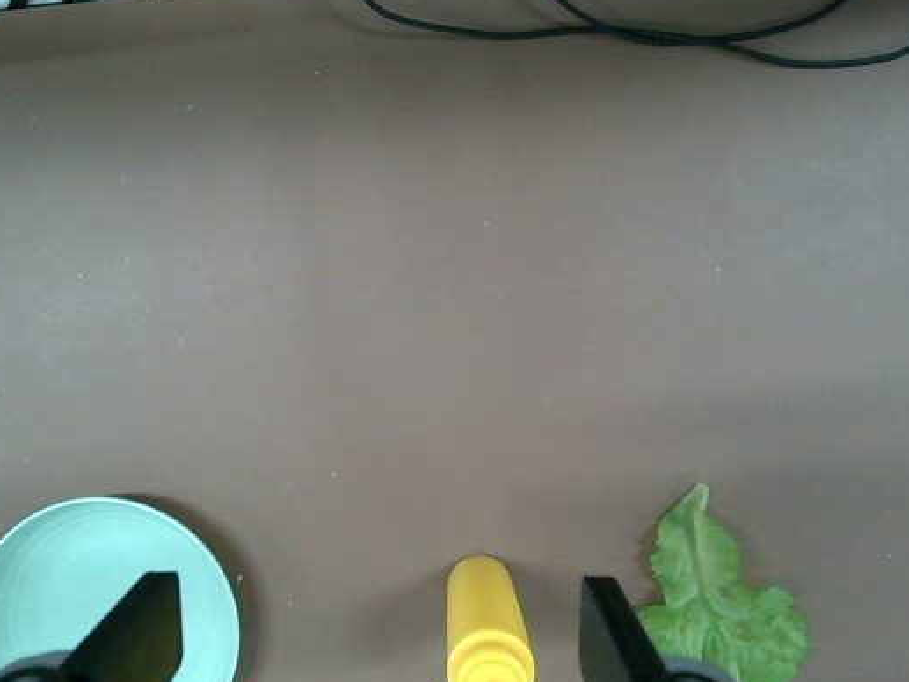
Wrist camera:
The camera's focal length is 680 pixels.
**Question:** depth of the green lettuce leaf at (718, 621)
Use m. A rough figure will do.
**Answer:** approximately 0.49 meters

**Question:** depth of the yellow squeeze bottle at (491, 667)
Use m. A rough figure will do.
**Answer:** approximately 0.35 meters

**Question:** In the eye-in-hand camera, how far vertically is the green lettuce leaf at (718, 621) from the gripper's approach line, in m? A rough figure will do.
**Answer:** down 0.18 meters

**Question:** Measure the sideways offset of the yellow squeeze bottle at (491, 667) from the jaws. Use m. A rough figure will do.
**Answer:** right 0.04 meters

**Question:** hmm, the green lettuce leaf at (718, 621)... left of my hand or right?
**Answer:** right

**Question:** Which way in the onboard image, up or down, gets the tool pointing at the yellow squeeze bottle at (491, 667)?
**Answer:** down

